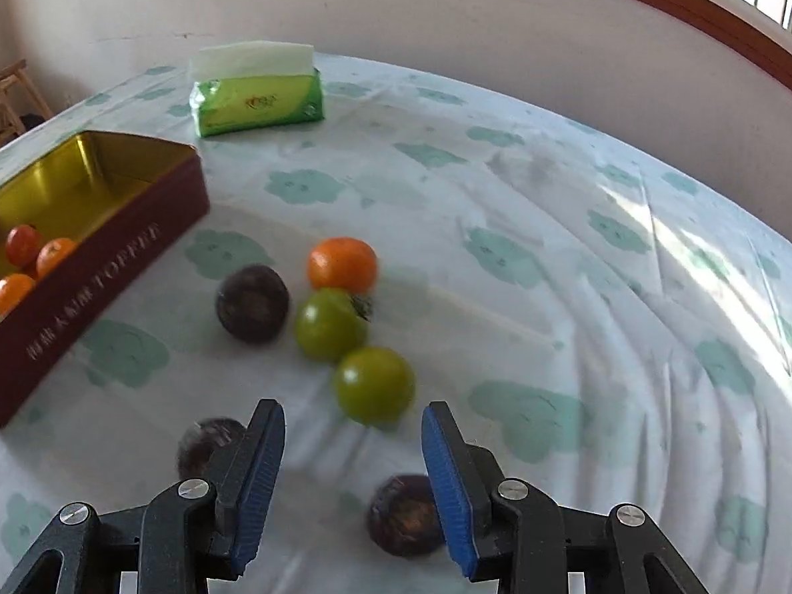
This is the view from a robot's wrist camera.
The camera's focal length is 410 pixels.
<question>To move the green tomato near (373, 377) onto the spot of the green tissue pack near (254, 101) by the shortest path, which way does it go in the image, right or left?</question>
<answer>Left.</answer>
<question>From the camera's view, which side of the green tomato near (373, 377) should you push, right or left, to slide it away from the green tissue pack?</question>
<answer>Left.</answer>
<question>Adding atmospheric haze in post, where far objects fade toward gray, which of the orange near (339, 263) or the green tissue pack would keep more of its original color?</question>
<answer>The orange.</answer>
<question>Moving straight at a fixed speed, which of the green tissue pack or the orange near (339, 263) would take the camera fewer seconds to touch?</question>
<answer>The orange.</answer>
